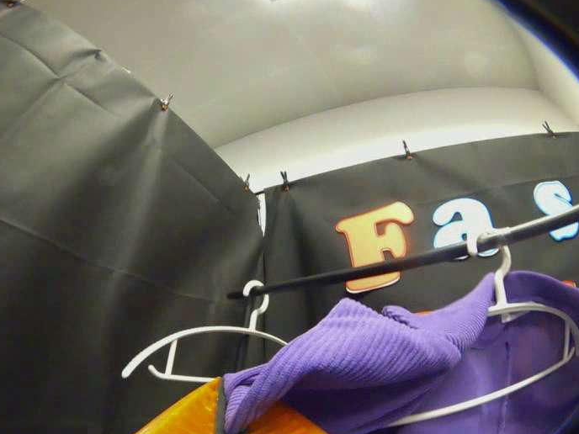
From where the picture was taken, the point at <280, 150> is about 2.26 m away.
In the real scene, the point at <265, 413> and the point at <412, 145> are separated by 1.19 m, point to point.
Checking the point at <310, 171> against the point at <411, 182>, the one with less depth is the point at <411, 182>.
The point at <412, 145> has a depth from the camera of 1.04 m.
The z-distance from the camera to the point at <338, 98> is 2.22 m.
